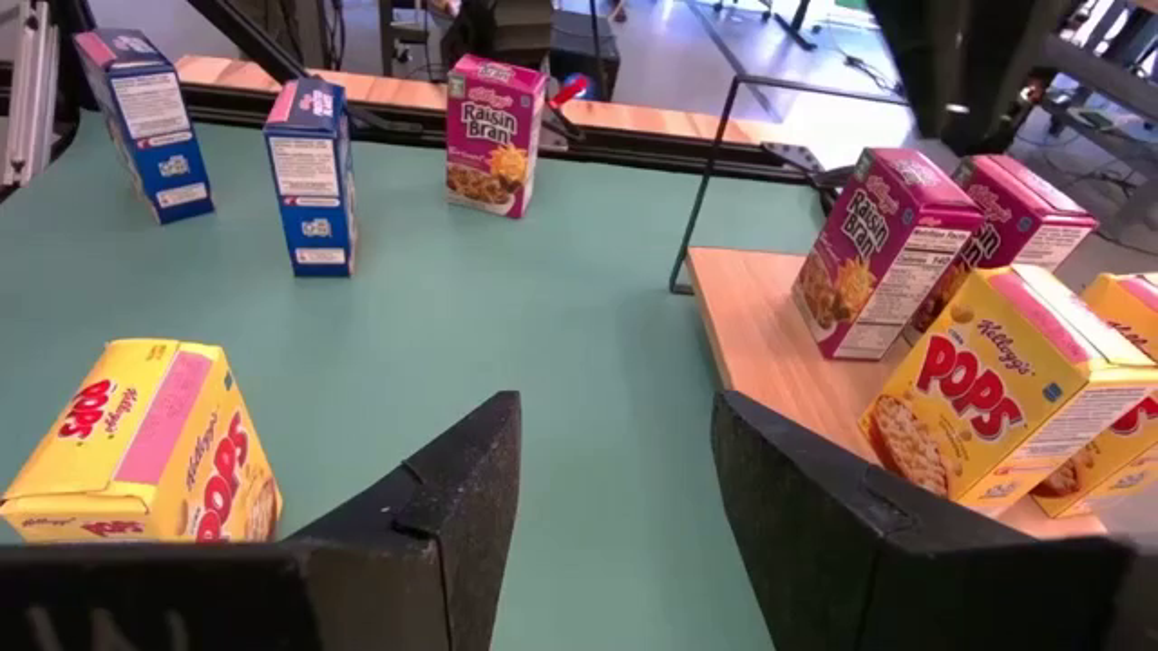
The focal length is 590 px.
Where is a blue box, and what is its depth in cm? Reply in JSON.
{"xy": [308, 125], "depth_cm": 37.1}
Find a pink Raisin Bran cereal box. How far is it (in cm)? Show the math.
Pixel: (901, 223)
Endpoints: (812, 335), (936, 168)
Size in the image = sqrt((936 - 812)^2 + (335 - 168)^2) = 208 px
Real size: about 12.8 cm
Depth = focal length * real size / size in the image = 590 * 12.8 / 208 = 36.3 cm
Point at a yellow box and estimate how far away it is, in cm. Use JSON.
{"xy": [147, 469], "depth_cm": 18.6}
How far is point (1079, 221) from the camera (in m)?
0.332
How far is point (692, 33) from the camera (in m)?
3.791
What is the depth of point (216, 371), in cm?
22.6
